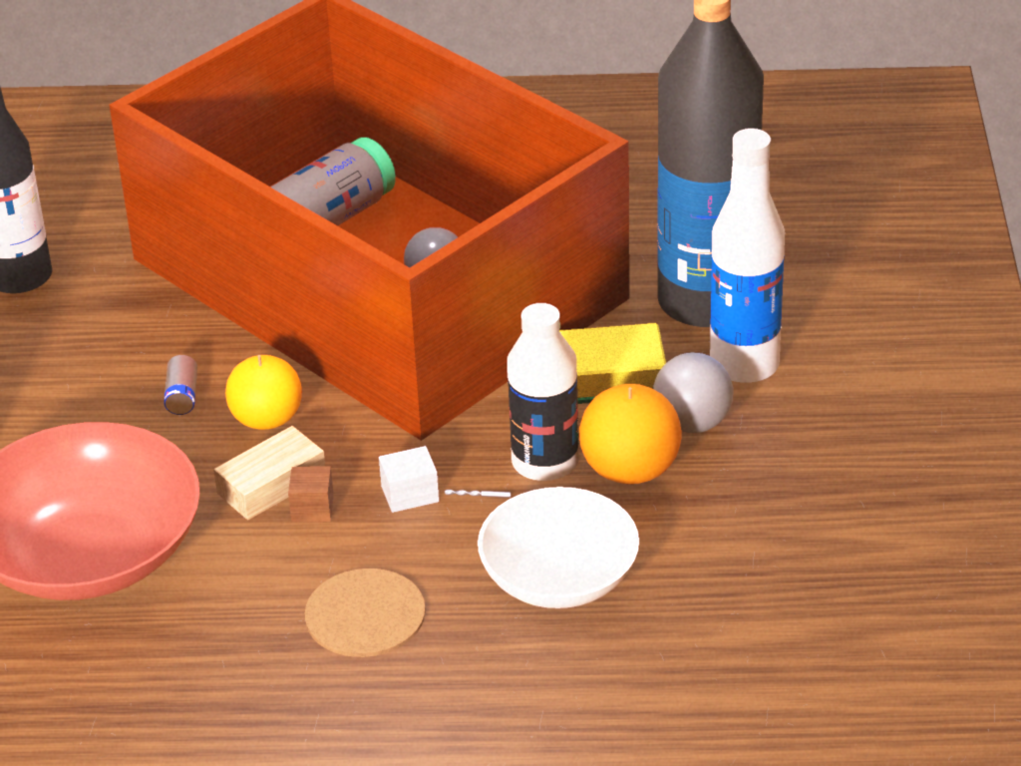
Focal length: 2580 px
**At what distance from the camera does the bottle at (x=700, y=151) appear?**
~2.15 m

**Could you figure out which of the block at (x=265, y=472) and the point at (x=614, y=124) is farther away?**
the point at (x=614, y=124)

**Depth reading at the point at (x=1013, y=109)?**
~3.92 m

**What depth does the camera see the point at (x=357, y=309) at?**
~2.14 m

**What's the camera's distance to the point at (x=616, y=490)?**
~2.11 m

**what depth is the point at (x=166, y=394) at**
~2.19 m

